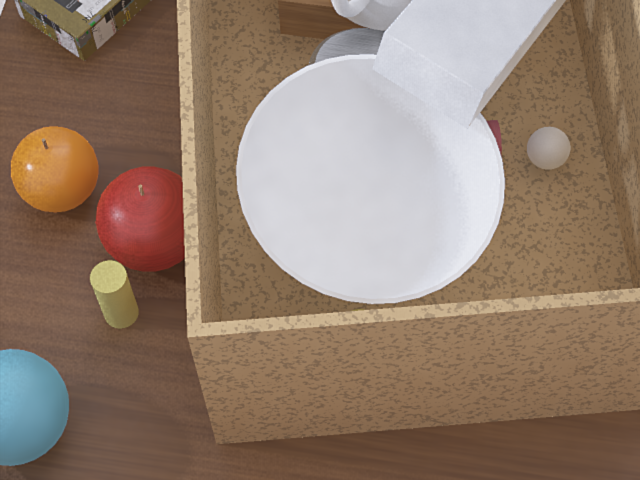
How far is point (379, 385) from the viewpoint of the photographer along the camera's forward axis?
769mm

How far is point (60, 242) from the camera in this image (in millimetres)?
912

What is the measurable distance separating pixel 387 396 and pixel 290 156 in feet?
0.534

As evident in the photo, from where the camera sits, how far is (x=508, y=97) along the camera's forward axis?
3.151ft

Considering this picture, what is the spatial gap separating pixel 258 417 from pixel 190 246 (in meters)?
0.142

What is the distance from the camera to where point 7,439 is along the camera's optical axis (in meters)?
0.780

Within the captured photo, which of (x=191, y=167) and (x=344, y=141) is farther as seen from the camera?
(x=344, y=141)

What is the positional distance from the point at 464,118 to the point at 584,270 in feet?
0.561

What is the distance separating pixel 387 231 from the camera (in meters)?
0.801

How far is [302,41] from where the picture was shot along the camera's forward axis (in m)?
0.990

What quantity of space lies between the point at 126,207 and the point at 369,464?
0.233 m

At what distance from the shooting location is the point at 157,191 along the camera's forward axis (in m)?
0.853

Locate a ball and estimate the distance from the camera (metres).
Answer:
[548,148], 0.905 metres

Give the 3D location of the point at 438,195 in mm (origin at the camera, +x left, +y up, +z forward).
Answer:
(-75, 28, 811)

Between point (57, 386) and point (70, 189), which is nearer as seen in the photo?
point (57, 386)

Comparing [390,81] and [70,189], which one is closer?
[390,81]

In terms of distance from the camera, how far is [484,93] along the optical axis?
0.762 m

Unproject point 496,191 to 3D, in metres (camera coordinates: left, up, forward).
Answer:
(-0.109, 0.030, 0.787)
